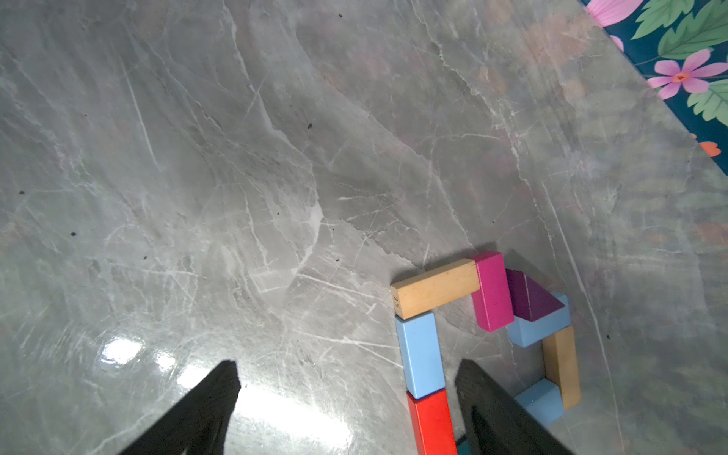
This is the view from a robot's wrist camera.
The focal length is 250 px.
I need the distance from the fingertips to the blue brick at (539, 399). (in cm) Round it. Answer: 25
I need the distance from the fingertips to the wooden block at (425, 291). (in cm) Round it. Answer: 13
I need the distance from the fingertips to the light blue block at (418, 343). (in cm) Round it. Answer: 13
I need the distance from the fingertips to the red block at (428, 410). (in cm) Round it. Answer: 15
